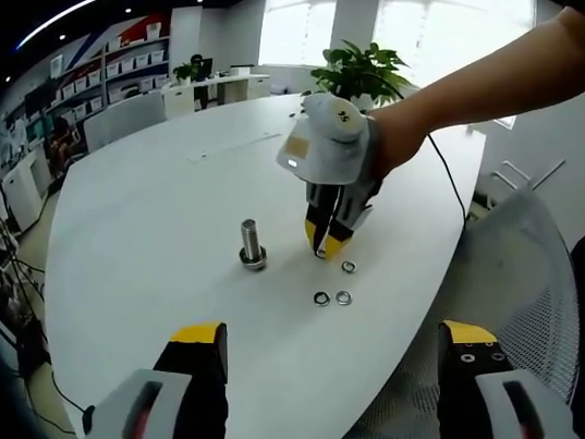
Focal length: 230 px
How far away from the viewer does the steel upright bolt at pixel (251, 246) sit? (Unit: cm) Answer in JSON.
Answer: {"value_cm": 26.5}
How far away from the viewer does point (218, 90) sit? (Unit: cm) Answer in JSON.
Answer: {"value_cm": 265.0}
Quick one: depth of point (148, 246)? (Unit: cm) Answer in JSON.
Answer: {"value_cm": 30.9}
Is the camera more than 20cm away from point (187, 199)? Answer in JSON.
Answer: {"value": true}
